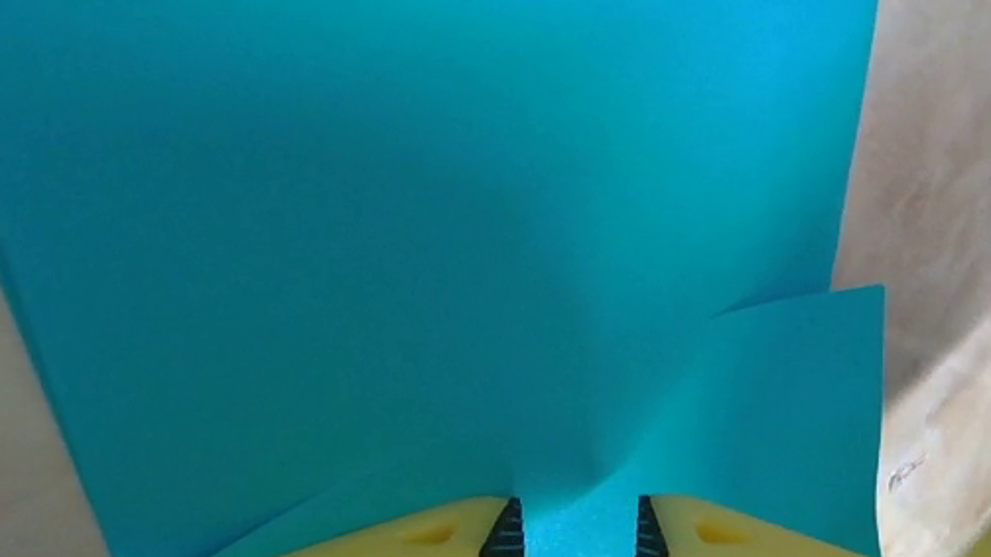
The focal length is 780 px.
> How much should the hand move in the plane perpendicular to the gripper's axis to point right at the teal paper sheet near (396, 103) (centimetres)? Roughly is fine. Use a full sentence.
The gripper is lined up with the teal paper sheet near (396, 103) once it moves 2cm left and 5cm up.
